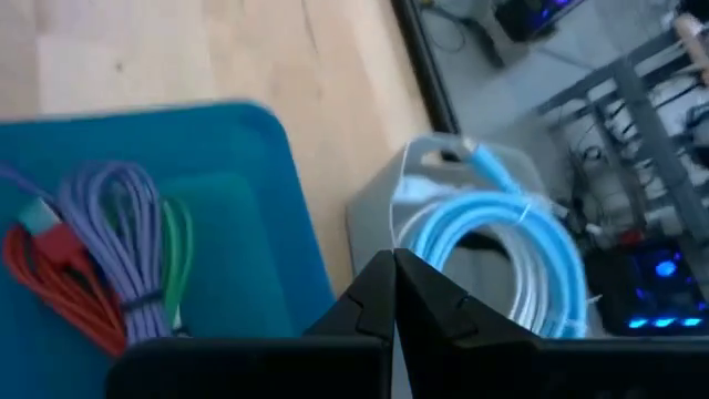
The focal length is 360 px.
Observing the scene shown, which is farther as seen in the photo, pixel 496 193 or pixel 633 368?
pixel 496 193

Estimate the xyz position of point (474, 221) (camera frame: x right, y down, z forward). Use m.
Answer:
(0.075, 0.013, 0.226)

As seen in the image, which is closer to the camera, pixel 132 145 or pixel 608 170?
pixel 132 145

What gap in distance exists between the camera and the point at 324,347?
0.034m

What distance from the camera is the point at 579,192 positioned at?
2377 mm

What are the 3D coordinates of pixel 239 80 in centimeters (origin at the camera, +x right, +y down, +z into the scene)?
(-8.6, -8.9, 26.2)

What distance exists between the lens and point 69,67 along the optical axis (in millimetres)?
203

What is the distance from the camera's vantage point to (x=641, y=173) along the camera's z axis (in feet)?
7.682

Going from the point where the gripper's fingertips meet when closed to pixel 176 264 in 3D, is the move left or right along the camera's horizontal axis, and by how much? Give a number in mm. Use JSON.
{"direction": "left", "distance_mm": 102}

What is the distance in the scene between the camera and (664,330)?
1824 mm

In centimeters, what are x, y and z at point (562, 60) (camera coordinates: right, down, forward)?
(171.8, -117.5, 296.4)

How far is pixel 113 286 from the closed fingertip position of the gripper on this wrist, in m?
0.124

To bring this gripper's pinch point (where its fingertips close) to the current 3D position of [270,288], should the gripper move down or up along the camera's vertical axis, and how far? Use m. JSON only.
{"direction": "down", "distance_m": 0.035}

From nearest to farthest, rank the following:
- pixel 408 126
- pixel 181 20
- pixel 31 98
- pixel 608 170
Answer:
pixel 31 98
pixel 181 20
pixel 408 126
pixel 608 170

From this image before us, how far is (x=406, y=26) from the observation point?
388 mm

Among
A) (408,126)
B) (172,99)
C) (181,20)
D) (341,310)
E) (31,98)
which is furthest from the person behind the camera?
(408,126)

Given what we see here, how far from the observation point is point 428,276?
0.082m

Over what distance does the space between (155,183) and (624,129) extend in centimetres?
295.9

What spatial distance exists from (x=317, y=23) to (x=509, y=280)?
0.897ft

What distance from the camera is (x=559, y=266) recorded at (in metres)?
0.237

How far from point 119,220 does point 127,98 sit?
89mm

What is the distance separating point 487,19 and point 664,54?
1.012 meters

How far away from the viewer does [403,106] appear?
0.350m

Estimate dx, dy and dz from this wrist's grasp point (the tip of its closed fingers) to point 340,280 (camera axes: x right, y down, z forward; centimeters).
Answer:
(-2.2, 3.8, 14.3)

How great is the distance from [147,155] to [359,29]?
0.815ft

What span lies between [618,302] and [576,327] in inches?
87.45

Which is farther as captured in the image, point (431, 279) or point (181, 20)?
point (181, 20)
